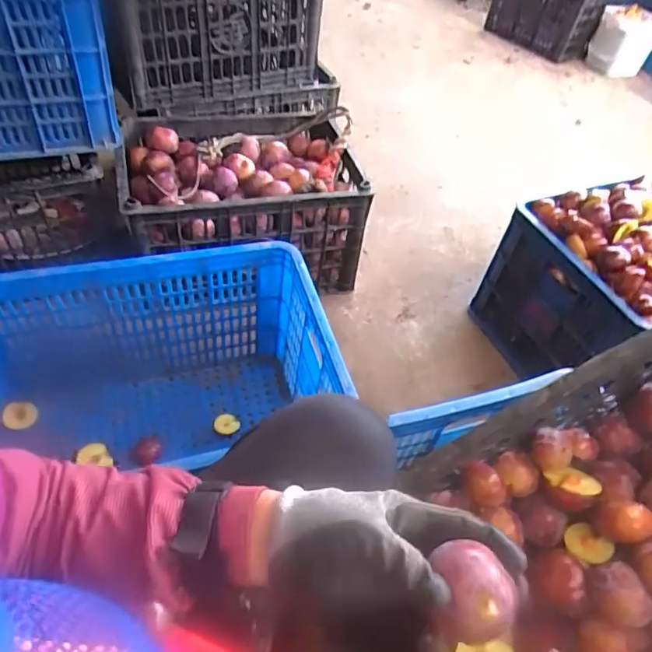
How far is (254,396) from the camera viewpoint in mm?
1031

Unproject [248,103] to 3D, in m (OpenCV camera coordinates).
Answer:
(-0.185, -0.532, 1.245)

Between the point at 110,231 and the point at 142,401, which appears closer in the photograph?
the point at 142,401

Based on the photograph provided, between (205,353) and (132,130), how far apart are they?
0.519m

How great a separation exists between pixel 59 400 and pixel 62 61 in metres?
0.585

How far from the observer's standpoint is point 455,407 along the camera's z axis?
0.701m

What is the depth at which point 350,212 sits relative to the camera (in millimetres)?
1059

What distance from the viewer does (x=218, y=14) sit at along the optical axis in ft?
3.537

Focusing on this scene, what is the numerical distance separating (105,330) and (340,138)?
66.3 cm

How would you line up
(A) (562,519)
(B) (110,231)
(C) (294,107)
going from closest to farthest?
(A) (562,519) → (B) (110,231) → (C) (294,107)

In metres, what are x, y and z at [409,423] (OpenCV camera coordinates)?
(0.111, 0.129, 0.687)

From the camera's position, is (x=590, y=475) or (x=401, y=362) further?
(x=401, y=362)

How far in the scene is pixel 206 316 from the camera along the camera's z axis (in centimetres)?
93.7

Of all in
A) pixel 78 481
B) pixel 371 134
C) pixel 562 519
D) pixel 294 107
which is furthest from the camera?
pixel 371 134

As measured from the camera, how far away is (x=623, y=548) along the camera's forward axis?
53.9 centimetres

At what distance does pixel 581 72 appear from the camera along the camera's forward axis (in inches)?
80.23

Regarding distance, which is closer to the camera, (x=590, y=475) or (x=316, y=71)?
(x=590, y=475)

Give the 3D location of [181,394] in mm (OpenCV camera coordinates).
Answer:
(-280, 133, 1007)

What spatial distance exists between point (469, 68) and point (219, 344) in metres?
1.307

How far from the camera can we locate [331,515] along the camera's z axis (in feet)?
1.066

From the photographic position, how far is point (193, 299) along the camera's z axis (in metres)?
0.891

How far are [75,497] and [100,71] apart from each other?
2.634 feet

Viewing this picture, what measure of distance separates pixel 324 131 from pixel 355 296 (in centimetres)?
39.2
